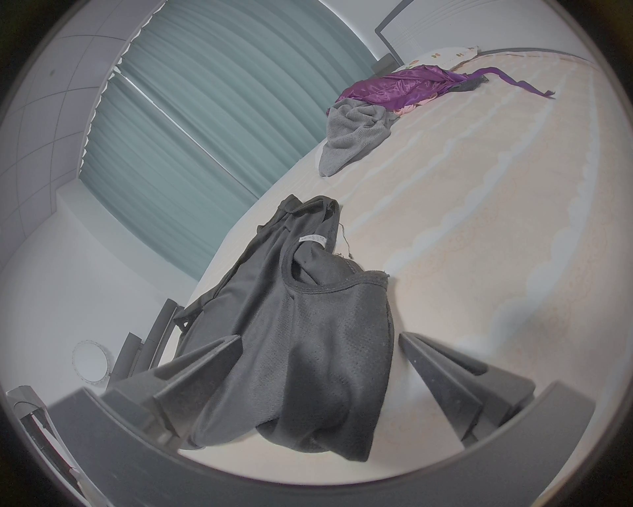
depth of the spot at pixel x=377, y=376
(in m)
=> 0.074 m
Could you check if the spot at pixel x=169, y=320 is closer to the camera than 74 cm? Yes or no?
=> No
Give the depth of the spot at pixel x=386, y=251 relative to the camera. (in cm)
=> 13.2 cm
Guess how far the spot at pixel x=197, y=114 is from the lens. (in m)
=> 1.051 m
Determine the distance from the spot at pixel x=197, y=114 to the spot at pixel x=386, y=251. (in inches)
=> 74.5 in
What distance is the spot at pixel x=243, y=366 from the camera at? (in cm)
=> 14.8 cm
